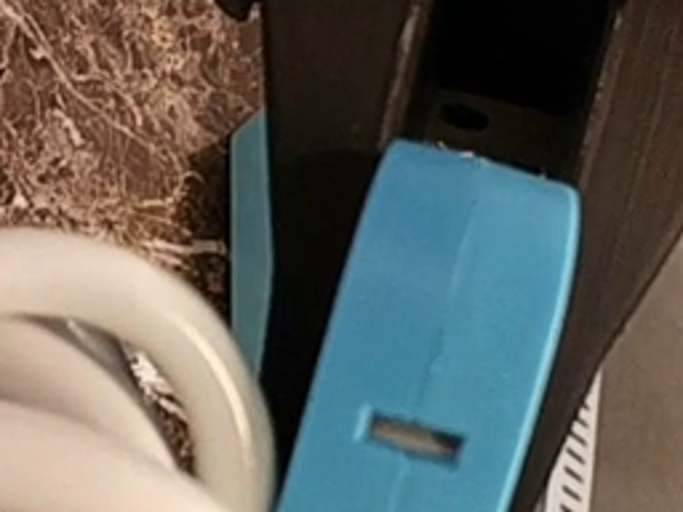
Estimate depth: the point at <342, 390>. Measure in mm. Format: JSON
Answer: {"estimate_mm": 70}
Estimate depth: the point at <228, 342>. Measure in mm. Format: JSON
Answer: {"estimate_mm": 70}
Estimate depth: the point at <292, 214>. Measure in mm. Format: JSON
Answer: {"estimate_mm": 90}
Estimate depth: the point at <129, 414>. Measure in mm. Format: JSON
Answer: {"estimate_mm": 65}
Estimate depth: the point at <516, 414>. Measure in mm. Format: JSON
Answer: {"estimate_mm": 69}
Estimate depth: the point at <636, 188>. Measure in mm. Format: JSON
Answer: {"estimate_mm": 89}
